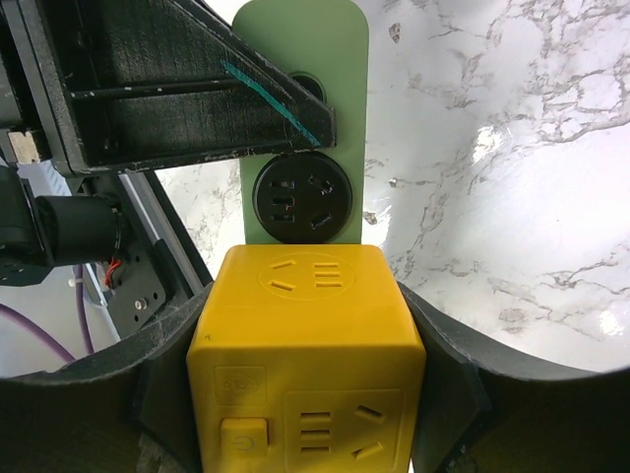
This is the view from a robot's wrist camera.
Now find how far the yellow plug located at x=305, y=365 is from the point at x=607, y=225. Use cm. Leave out the unit.
15.7
Now find how far the point at x=569, y=329 is from the small switch located at x=244, y=437. Use cm. Leave out the unit.
18.4
Now find how far the point at x=292, y=401 is from the point at x=338, y=117. Use cm. Leave out the unit.
9.4
Now find how far the point at x=614, y=228 is from the point at x=185, y=337. Use cm. Leave out the unit.
18.0
Which lies at the greater depth: the small switch located at x=244, y=437 or the yellow plug located at x=305, y=365?
yellow plug
How far into the scene is the point at x=569, y=329, counting from the camera? Use cm. Leave out the unit.
17.7
Work out whether the point at x=185, y=337 or the point at x=332, y=174 is the more distant one.
point at x=332, y=174
Estimate the distance between the camera and the point at x=338, y=117. Use cm. Leave out the unit.
13.4
